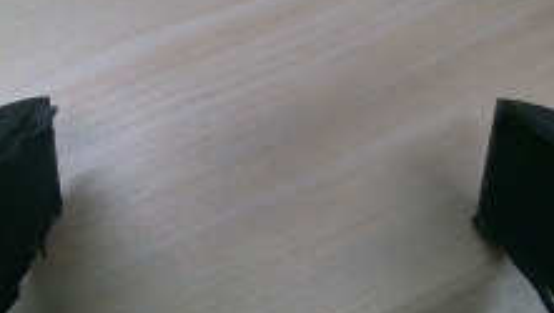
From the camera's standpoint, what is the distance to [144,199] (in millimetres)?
103

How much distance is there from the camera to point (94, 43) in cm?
11.5

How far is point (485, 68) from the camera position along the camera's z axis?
120mm

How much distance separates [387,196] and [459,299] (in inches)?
0.84

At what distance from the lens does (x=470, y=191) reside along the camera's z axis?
0.357 feet

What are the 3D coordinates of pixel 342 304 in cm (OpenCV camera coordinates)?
(1.1, 2.5, 9.9)

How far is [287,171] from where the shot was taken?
107 mm

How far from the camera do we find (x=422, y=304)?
0.328 feet

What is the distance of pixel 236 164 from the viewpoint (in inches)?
4.21

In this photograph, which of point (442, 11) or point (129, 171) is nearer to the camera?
point (129, 171)

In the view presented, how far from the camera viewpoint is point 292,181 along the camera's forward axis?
0.107m

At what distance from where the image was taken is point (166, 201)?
0.337ft

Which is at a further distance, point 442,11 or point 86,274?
point 442,11

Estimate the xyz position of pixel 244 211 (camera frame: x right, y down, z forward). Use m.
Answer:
(-0.006, 0.010, 0.103)

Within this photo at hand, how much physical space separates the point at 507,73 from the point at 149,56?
0.077m

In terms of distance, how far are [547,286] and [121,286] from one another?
0.220 ft

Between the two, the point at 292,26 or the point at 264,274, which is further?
the point at 292,26

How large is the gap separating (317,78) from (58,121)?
5.4 centimetres

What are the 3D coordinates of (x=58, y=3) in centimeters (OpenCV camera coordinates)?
(-5.0, -3.5, 11.9)

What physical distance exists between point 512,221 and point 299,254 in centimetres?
3.5
